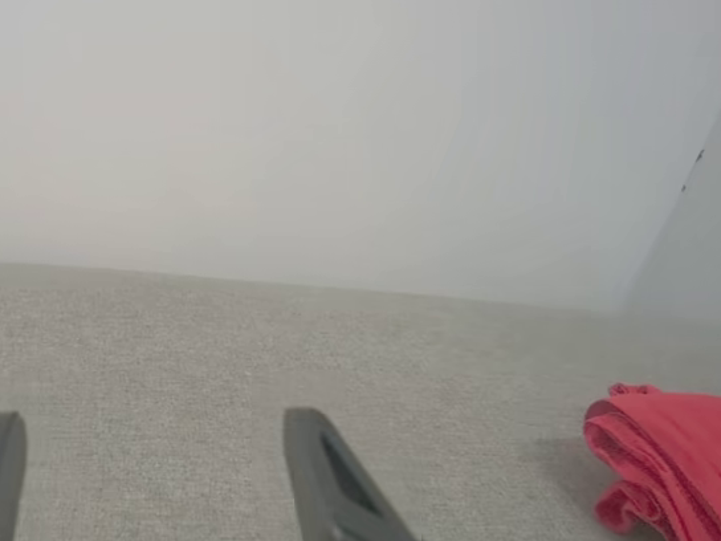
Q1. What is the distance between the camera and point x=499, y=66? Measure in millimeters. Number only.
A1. 697

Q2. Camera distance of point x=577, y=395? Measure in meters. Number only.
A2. 0.434

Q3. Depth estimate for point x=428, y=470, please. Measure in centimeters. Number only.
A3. 32.3

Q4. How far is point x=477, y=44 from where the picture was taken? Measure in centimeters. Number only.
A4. 67.8

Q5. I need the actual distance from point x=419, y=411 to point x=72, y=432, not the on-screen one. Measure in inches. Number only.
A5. 7.2

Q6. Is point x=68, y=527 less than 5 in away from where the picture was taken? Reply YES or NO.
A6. NO

